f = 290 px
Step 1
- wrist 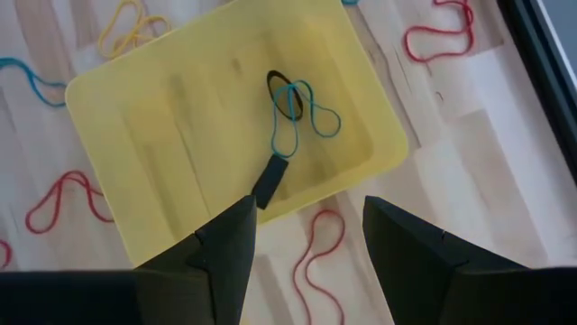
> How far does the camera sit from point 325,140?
30.5 cm
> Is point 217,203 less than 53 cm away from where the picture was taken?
yes
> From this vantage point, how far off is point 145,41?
31.9 cm
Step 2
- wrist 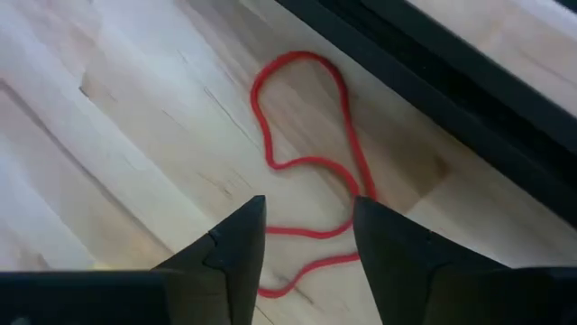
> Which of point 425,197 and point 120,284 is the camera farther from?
point 425,197
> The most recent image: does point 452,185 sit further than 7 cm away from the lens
yes
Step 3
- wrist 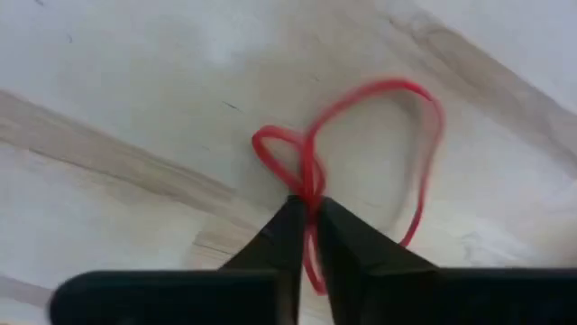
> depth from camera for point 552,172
9.4 cm
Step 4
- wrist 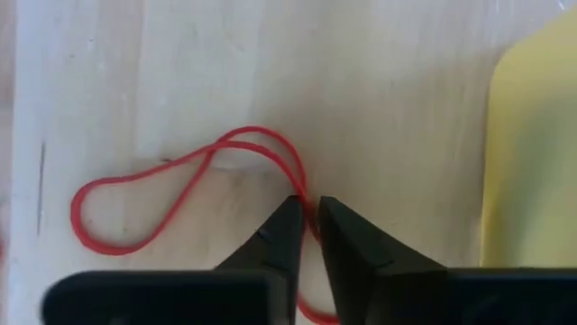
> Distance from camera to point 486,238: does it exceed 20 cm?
no
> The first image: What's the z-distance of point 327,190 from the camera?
30.4 cm
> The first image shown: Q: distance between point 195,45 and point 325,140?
17.1 cm
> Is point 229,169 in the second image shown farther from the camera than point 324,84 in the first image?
no
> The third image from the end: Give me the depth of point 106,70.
14.9 cm
